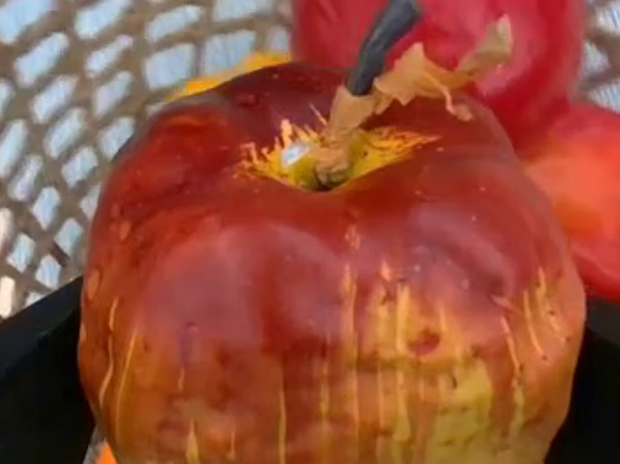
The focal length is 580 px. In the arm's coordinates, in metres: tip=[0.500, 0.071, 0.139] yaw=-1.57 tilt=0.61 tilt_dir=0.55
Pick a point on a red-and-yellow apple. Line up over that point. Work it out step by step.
Red-and-yellow apple: pixel (332, 309)
Spot straight below the gripper: (313, 288)
Error right in the picture ≈ 0.014 m
Error up in the picture ≈ -0.002 m
Picture right, in the arm's axes = (cos(yaw), sin(yaw)) = (cos(-1.57), sin(-1.57)) = (0.001, -1.000)
Picture up, in the arm's axes = (-sin(yaw), cos(yaw)) = (1.000, 0.001)
Move = error right × picture right + error up × picture up = 0.014 × (0.001, -1.000) + (-0.002) × (1.000, 0.001) = (-0.002, -0.014) m
Goal = tip + move = (0.500, 0.071) + (-0.002, -0.014) = (0.498, 0.057) m
Distance to move = √((-0.002)² + (-0.014)²) = 0.014 m
Lined up to begin with (within 0.02 m)? 0.014 < 0.02, so yes
